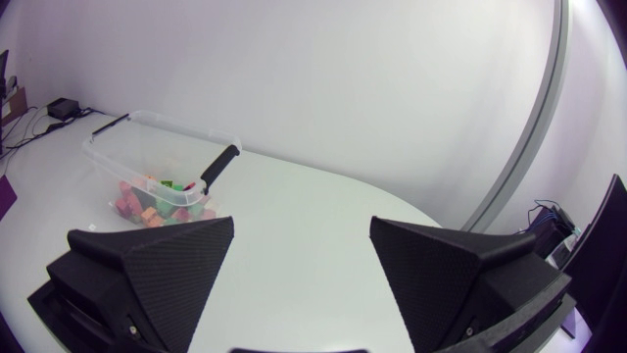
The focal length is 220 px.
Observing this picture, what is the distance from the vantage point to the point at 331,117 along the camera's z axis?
644mm

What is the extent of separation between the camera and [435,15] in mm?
443

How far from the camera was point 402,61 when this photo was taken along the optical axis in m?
0.535

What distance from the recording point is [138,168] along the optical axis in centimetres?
42.5

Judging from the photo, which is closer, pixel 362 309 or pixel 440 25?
pixel 362 309

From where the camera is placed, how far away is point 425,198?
77.1 centimetres

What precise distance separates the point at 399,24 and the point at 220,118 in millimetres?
605

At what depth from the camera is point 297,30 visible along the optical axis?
1.698ft

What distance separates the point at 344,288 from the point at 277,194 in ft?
0.943

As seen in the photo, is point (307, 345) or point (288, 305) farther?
point (288, 305)

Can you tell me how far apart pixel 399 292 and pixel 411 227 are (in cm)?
2.8

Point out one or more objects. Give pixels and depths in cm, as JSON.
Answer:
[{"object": "container", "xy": [117, 142], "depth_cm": 34.1}]

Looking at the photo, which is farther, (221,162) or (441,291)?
(221,162)

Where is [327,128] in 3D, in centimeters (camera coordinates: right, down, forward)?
(6.9, -10.9, 66.4)

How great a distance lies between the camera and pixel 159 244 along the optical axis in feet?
0.162

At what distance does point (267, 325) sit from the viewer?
11.24 inches

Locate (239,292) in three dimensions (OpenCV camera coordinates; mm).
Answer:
(-110, 216, 322)

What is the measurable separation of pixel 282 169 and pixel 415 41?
54.6cm
